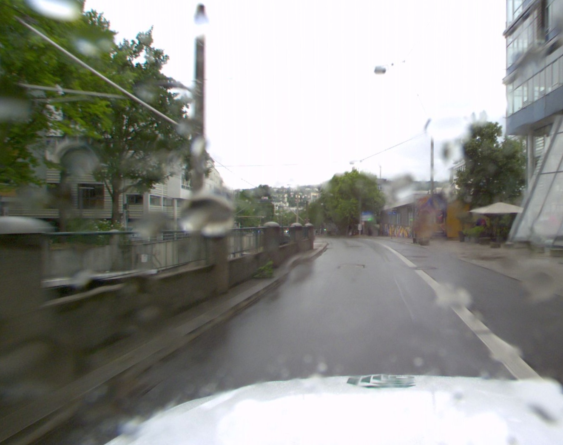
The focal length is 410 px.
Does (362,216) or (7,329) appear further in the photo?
(362,216)

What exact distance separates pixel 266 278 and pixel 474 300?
219 inches

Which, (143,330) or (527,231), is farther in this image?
(527,231)

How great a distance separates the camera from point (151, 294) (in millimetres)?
6232

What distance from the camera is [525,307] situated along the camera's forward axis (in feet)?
20.5

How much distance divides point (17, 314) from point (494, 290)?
24.8 feet

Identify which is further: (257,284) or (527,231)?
(527,231)

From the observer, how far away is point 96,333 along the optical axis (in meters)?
5.13

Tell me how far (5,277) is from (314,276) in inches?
340

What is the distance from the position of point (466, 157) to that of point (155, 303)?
116 feet

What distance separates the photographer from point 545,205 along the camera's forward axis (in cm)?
1942

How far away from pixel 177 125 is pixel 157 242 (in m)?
3.07

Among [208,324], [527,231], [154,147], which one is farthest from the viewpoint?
[154,147]

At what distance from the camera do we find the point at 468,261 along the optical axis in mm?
13663

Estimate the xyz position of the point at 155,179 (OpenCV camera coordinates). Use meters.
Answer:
(-11.59, -4.23, 44.38)

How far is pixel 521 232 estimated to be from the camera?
21.2m

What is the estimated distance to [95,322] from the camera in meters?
5.08

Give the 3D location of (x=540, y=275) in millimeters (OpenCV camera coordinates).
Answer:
(6661, 1349, 9458)

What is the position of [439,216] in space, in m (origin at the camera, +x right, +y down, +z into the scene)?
(15.03, -0.60, 36.63)

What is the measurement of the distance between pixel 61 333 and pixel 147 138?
36.8 metres

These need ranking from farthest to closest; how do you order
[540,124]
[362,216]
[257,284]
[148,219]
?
[362,216] > [148,219] > [540,124] > [257,284]

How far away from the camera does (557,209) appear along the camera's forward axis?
2013 centimetres

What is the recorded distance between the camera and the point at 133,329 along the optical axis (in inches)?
228
